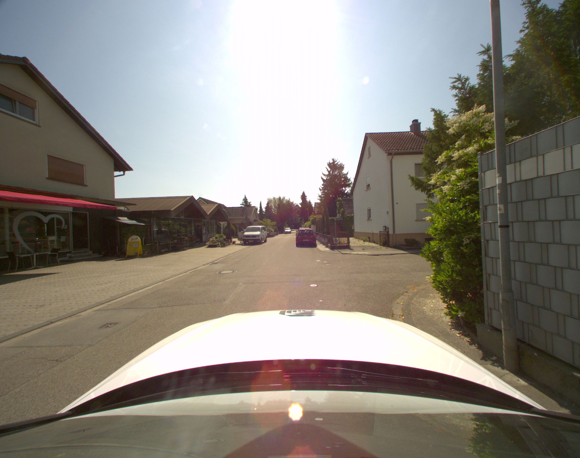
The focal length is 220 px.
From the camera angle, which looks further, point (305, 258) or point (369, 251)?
point (369, 251)

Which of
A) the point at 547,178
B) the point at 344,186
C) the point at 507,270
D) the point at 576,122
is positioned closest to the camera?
the point at 576,122

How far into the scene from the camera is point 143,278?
780 centimetres

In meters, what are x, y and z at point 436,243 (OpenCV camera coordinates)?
(2.34, 0.26, 3.56)

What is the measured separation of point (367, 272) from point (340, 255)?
4671 millimetres

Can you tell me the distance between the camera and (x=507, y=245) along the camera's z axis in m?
2.34

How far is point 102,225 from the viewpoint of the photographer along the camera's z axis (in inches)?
562

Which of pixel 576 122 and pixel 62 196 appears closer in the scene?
pixel 576 122

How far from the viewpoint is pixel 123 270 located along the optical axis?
964 cm

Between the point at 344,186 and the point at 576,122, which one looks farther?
the point at 344,186

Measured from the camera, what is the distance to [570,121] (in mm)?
1764

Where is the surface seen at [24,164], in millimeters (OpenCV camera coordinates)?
(-12924, -3006, 10395)

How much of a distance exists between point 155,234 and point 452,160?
19156 millimetres

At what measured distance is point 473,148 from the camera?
2917 millimetres

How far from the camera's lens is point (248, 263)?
10.1 meters

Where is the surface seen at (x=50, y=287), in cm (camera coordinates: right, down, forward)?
(-766, 186, 684)

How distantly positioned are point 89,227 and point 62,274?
5992 mm

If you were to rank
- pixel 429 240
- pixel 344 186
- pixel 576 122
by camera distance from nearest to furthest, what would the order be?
pixel 576 122 → pixel 429 240 → pixel 344 186

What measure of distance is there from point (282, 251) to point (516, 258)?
1310 centimetres

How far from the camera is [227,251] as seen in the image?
53.9 ft

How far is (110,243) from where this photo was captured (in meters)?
14.8

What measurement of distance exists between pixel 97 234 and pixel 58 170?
4.09 metres

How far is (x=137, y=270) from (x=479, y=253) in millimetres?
11495
